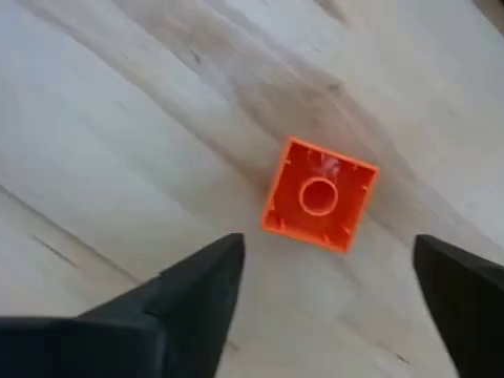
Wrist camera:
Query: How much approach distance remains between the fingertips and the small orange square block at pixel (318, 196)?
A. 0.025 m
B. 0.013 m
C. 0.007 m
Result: A
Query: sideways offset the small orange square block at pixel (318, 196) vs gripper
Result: Left 0.004 m
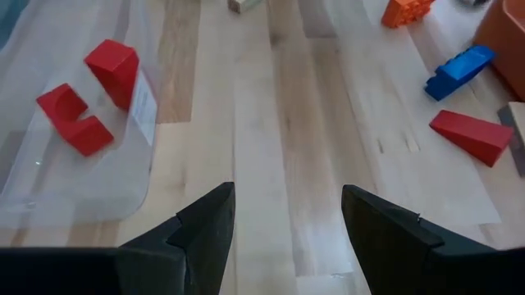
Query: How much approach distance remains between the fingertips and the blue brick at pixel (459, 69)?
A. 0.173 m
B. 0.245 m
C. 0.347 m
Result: A
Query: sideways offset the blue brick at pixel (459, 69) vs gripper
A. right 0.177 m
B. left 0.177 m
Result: A
